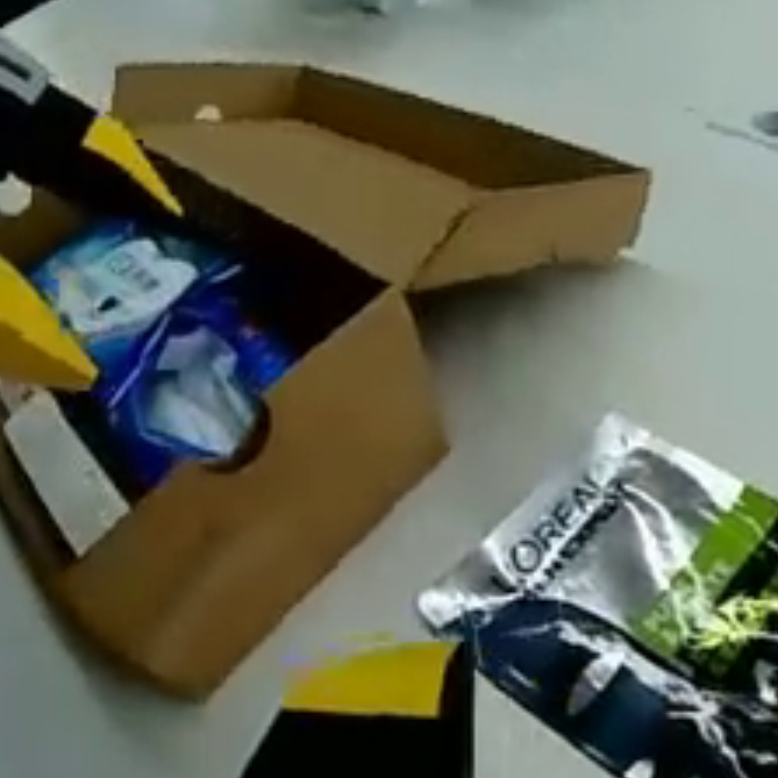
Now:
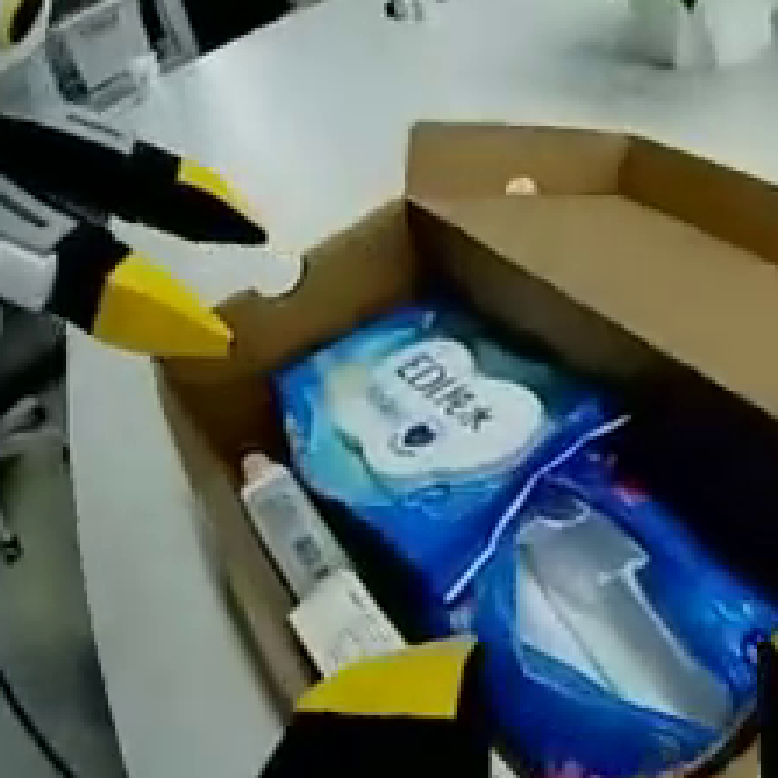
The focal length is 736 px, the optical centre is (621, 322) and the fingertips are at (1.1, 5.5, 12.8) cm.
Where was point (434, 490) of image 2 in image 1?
[111, 338]
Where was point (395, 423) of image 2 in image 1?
[95, 299]
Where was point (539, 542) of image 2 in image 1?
[182, 367]
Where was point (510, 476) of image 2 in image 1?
[157, 317]
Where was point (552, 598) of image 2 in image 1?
[187, 404]
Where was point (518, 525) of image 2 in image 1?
[159, 349]
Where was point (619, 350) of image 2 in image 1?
[234, 213]
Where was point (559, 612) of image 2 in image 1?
[180, 404]
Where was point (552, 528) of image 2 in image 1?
[184, 349]
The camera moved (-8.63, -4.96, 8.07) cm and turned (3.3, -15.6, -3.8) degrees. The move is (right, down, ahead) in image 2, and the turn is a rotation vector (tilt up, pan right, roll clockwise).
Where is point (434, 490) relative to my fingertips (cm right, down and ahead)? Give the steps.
Same point in image 1: (111, 338)
Lens distortion: too large to triangulate
Depth by eye ≈ 26.0 cm
Right of the camera ≈ -6.9 cm
Down from the camera ≈ 6.2 cm
From the fingertips = (right, down, depth) - fingertips = (-6.9, 6.2, 26.0) - (1.1, 5.5, 12.8) = (-8.0, 0.7, 13.2) cm
If I closed now, would that point be between the fingertips? no
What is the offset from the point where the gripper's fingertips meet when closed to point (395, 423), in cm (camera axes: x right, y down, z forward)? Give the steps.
Same point in image 1: (95, 299)
Lens distortion: too large to triangulate
Depth by eye ≈ 30.0 cm
Right of the camera ≈ -9.6 cm
Down from the camera ≈ 4.3 cm
From the fingertips = (right, down, depth) - fingertips = (-9.6, 4.3, 30.0) - (1.1, 5.5, 12.8) = (-10.7, -1.2, 17.2) cm
If I closed now, would that point be between the fingertips? no
